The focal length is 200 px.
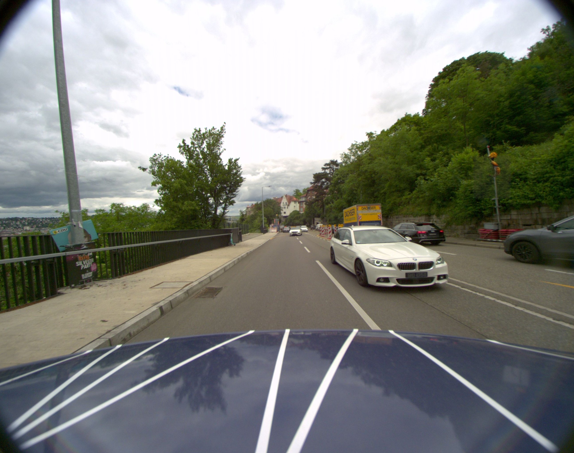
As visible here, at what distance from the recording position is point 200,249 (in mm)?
11343

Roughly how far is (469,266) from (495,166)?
7785 millimetres

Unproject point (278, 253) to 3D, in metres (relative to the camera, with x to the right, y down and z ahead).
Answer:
(-0.58, 1.54, 12.64)

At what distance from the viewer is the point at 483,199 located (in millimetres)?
11947

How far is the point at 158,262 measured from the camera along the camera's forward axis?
7.71 m

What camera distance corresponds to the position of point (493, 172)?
10872 millimetres

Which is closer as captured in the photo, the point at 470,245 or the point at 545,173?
the point at 545,173

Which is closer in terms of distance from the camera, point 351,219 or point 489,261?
point 489,261

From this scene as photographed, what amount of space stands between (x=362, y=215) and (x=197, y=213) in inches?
613

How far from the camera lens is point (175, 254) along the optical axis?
29.3 feet

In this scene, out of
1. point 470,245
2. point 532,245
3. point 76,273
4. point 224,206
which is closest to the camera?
point 76,273

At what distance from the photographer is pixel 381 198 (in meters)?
27.0

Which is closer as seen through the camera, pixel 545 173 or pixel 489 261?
pixel 489 261

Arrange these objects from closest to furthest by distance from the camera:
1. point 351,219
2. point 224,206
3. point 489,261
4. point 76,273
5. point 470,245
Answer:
point 76,273, point 489,261, point 470,245, point 224,206, point 351,219

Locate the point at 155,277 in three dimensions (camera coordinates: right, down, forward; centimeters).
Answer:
(-418, 153, 637)

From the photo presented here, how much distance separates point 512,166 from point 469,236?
4.63 m

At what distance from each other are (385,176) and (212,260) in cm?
2032

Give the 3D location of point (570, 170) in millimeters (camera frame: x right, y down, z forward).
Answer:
(11242, -2319, 8037)

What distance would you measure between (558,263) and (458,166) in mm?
11492

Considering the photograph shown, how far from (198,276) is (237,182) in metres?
10.2

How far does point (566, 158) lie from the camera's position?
8380 millimetres

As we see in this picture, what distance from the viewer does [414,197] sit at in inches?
768

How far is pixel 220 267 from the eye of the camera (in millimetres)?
7873
